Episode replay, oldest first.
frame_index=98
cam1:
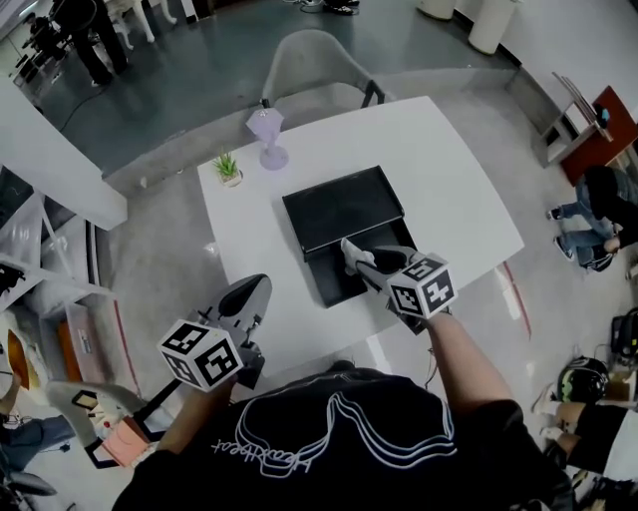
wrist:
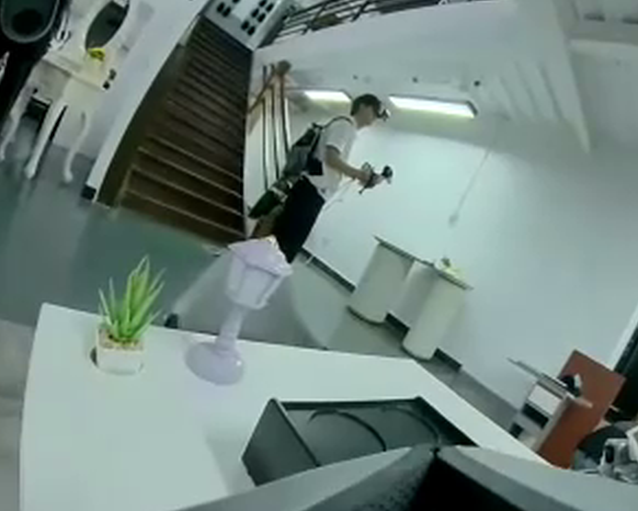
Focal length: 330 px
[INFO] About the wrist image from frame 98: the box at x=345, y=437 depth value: 30 cm
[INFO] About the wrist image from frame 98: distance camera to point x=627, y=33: 115 cm
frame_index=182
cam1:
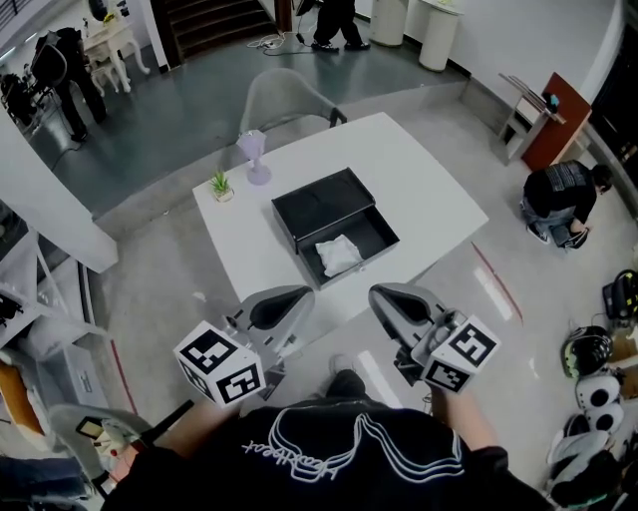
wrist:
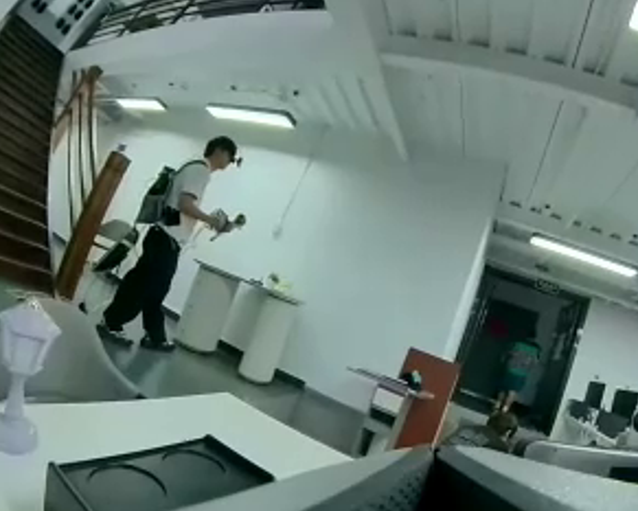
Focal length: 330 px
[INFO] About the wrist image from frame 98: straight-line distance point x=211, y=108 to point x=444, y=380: 394 cm
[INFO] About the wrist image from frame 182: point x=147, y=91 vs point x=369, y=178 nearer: point x=369, y=178
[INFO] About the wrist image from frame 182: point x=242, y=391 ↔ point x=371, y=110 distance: 264 cm
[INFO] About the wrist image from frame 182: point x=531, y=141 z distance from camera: 223 cm
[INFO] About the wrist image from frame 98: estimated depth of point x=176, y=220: 308 cm
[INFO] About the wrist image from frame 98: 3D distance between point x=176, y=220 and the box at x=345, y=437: 312 cm
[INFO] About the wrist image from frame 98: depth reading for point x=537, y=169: 261 cm
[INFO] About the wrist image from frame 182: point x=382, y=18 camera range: 188 cm
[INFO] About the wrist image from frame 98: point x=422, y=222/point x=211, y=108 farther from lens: point x=211, y=108
